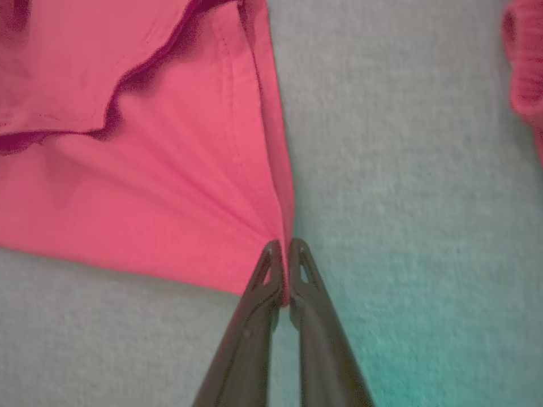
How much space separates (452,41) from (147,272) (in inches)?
7.00

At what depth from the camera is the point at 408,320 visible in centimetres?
10.3

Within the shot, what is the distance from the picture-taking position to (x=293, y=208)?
12.2 cm

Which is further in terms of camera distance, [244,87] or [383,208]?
[244,87]

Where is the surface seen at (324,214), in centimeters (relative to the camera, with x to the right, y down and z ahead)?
(2.3, 0.5, 12.0)

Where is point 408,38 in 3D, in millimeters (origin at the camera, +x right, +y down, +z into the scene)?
(64, -77, 132)

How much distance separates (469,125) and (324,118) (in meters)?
0.061

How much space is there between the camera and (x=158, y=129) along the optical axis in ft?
0.483

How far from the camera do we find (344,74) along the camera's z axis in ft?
0.443

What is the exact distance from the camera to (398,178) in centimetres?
11.6

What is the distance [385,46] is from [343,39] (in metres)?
0.021

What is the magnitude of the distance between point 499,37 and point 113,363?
0.773 ft

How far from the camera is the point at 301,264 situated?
0.092 metres

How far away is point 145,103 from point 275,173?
84 millimetres

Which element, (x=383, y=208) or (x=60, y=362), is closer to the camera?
(x=383, y=208)

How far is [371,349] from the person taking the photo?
10.4 centimetres

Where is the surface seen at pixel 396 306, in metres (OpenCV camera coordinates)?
(0.049, 0.040, 0.105)

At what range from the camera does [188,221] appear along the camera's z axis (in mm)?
133

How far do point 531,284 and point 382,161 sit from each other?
0.073 m

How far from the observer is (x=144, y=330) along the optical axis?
129mm
